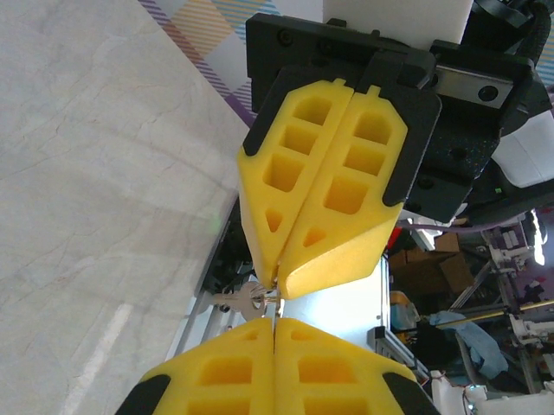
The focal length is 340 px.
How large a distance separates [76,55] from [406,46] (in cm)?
45.8

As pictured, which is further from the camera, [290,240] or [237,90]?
[237,90]

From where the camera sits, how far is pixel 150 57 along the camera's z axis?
538 millimetres

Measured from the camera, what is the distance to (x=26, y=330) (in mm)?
299

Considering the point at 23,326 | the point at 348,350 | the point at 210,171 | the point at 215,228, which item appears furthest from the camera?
the point at 210,171

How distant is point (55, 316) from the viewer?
321 millimetres

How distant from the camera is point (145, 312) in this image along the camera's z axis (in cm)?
39.1

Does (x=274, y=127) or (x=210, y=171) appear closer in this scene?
(x=274, y=127)

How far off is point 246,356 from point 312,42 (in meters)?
0.107

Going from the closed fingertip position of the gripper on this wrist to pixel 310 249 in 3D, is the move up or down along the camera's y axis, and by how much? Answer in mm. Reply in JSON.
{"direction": "up", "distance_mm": 24}

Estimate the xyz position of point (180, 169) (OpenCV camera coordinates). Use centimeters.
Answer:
(-13.7, -5.9, 50.9)

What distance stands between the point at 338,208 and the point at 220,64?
654 mm

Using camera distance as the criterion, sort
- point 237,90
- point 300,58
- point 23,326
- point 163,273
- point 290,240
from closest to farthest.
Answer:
point 290,240
point 300,58
point 23,326
point 163,273
point 237,90

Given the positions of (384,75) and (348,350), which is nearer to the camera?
(348,350)

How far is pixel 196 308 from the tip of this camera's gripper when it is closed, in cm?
38.0

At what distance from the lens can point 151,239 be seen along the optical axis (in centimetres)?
43.0

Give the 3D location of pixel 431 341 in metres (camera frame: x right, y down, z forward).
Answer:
(1.162, 0.973, 2.456)

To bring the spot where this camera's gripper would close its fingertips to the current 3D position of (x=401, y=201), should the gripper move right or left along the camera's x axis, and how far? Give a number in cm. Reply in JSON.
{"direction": "right", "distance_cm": 3.4}

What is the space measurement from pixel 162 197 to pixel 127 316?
0.535ft

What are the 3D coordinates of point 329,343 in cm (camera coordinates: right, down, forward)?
(1.3, 3.0, 7.4)

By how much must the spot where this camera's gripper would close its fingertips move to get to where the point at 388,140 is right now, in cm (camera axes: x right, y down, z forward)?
(3.4, -5.6, 0.9)

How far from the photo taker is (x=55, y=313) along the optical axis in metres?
0.321

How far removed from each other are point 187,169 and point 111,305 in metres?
0.230

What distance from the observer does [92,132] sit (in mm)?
415

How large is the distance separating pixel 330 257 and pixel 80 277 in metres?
0.340

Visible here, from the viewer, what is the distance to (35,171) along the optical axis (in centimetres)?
35.0

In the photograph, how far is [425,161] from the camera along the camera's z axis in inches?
5.53
